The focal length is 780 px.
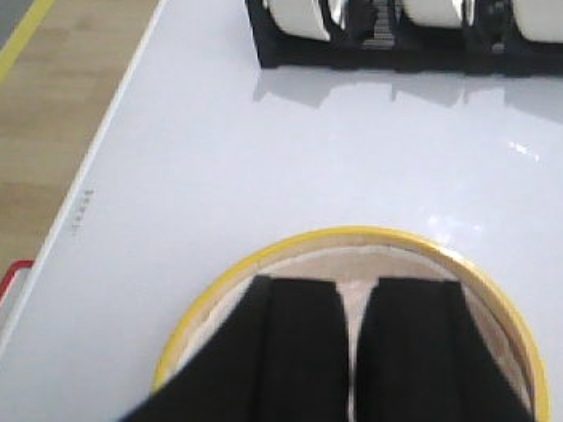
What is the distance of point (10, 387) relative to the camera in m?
0.552

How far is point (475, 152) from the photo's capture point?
61.0 centimetres

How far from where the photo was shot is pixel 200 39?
0.744 meters

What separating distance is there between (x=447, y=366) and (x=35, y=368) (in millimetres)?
507

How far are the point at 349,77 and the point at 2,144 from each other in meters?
1.404

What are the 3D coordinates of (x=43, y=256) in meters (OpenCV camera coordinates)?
(-0.177, 0.033, 0.615)

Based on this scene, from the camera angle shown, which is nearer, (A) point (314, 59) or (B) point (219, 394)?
(B) point (219, 394)

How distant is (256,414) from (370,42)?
0.622 metres

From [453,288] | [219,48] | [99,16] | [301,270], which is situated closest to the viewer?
[453,288]

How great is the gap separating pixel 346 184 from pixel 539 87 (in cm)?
19.0

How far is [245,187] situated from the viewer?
626 mm

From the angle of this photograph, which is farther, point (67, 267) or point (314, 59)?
point (314, 59)

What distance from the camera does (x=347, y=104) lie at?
0.664 metres

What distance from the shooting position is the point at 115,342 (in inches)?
22.03

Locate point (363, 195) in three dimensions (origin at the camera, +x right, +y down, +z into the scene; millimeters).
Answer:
(64, -12, 603)

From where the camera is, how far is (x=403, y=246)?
19.63 inches

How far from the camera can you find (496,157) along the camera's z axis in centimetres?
60.5

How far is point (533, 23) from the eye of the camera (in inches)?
23.81

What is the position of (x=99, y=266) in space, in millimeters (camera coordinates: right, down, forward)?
(-133, 40, 601)

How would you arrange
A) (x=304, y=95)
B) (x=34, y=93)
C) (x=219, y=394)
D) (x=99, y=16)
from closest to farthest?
(x=219, y=394) → (x=304, y=95) → (x=34, y=93) → (x=99, y=16)

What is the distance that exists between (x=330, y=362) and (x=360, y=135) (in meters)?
0.555

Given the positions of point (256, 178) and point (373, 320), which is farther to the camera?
point (256, 178)

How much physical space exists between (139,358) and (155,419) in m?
0.481
